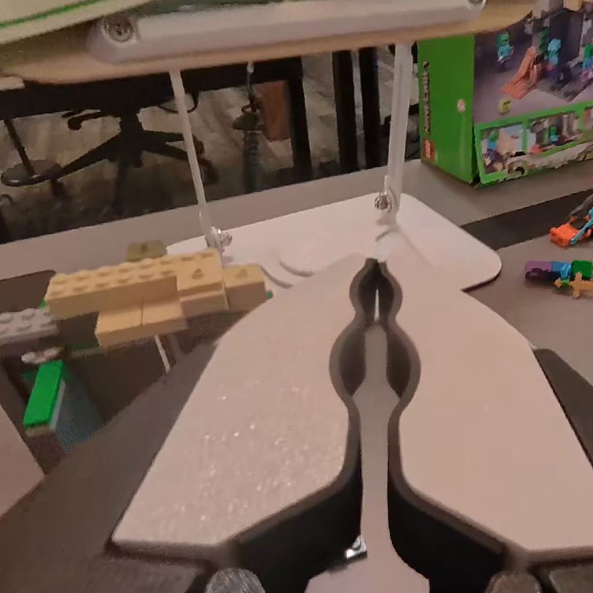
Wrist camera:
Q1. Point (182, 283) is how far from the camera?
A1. Its depth is about 8.3 in.

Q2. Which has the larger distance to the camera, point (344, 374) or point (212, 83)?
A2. It would be point (212, 83).

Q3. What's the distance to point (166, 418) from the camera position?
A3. About 3.3 in.

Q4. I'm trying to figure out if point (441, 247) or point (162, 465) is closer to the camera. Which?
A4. Point (162, 465), by the look of it.

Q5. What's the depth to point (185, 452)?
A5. Roughly 3.1 in from the viewpoint.

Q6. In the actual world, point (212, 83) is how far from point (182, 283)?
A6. Estimated: 58.9 in.

